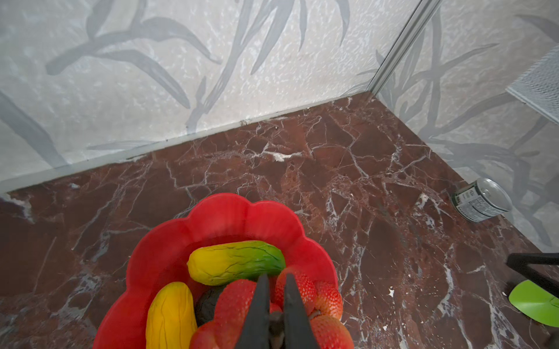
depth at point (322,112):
52.4 cm
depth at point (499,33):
43.4 cm
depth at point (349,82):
60.6 cm
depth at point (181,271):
25.4 cm
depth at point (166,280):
23.9 cm
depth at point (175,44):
28.4 cm
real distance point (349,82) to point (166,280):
64.1 cm
